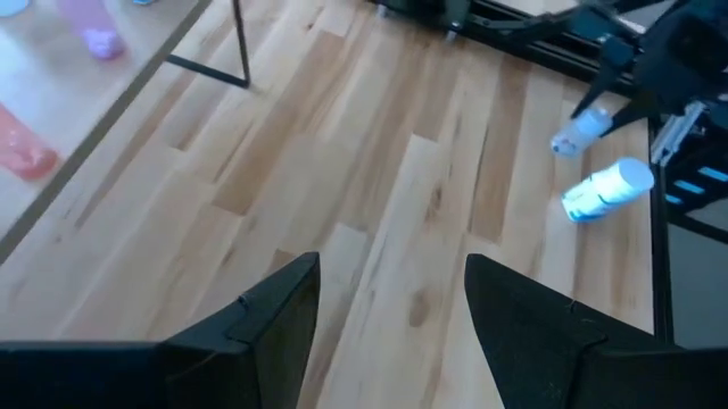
**Question:** Hauling the small white-capped bottle at (582, 131) over to the pink bottle at (99, 39), which side of the small white-capped bottle at (582, 131) is the leading side, right or left?
**Answer:** Left.

**Question:** If the items were numbered upward starting from the bottom of the picture, which of the small white-capped bottle at (582, 131) or the pink bottle at (99, 39) gets the larger number?
**Answer:** The pink bottle.

**Question:** Suppose the small white-capped bottle at (582, 131) and the pink bottle at (99, 39) were aligned directly in front of the lens, one behind the other. Which would be hidden, the pink bottle at (99, 39) or the small white-capped bottle at (582, 131)?
**Answer:** The small white-capped bottle.

**Question:** In an unaltered print of this photo, which half, left or right, should you tell a friend to check for the pink bottle at (99, 39)?
**Answer:** Left.

**Question:** After exchanging the positions of the pink bottle at (99, 39) and the small white-capped bottle at (582, 131), would the camera see the small white-capped bottle at (582, 131) as the nearer of the two?
**Answer:** Yes.

